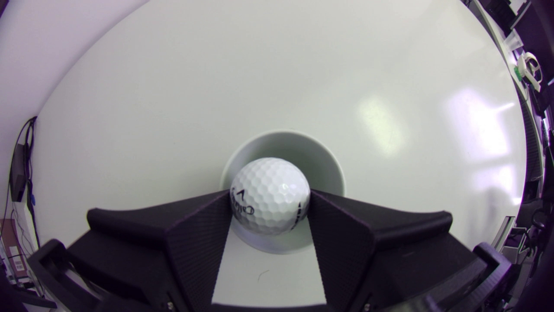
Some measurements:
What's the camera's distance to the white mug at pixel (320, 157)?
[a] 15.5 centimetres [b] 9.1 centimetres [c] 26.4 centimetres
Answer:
a
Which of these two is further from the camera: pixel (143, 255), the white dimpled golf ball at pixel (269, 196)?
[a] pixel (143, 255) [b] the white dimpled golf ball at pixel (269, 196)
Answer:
b
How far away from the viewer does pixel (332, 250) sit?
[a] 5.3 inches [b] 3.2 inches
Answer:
b
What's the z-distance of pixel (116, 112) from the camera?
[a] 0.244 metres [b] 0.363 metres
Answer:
a
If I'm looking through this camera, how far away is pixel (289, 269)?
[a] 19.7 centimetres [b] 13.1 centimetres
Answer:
a
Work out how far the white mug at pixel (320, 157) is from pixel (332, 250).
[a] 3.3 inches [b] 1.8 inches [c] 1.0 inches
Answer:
a
